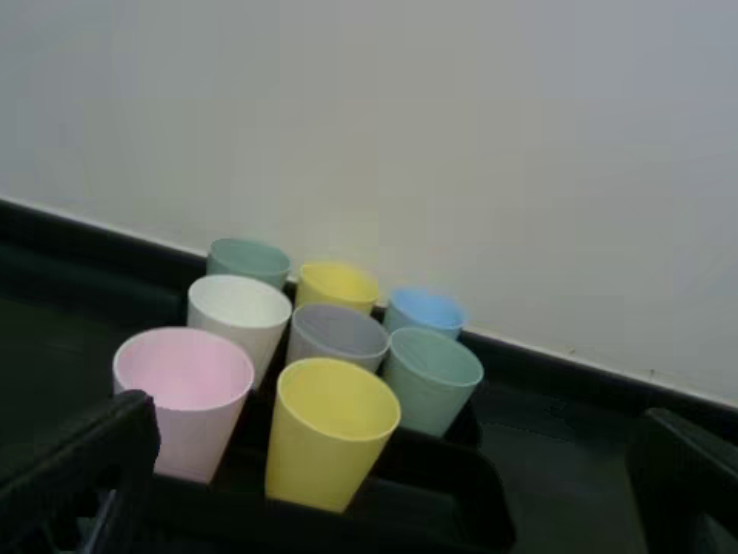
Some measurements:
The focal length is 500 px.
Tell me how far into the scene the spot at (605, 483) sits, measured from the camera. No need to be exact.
About 46 centimetres from the camera.

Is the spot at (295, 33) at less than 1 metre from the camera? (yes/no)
yes

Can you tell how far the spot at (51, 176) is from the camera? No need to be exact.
Roughly 52 centimetres from the viewpoint.

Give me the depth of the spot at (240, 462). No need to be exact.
That's 35 centimetres.

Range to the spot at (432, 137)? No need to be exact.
I'd estimate 51 centimetres.

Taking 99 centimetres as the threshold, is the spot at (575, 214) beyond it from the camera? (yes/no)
no

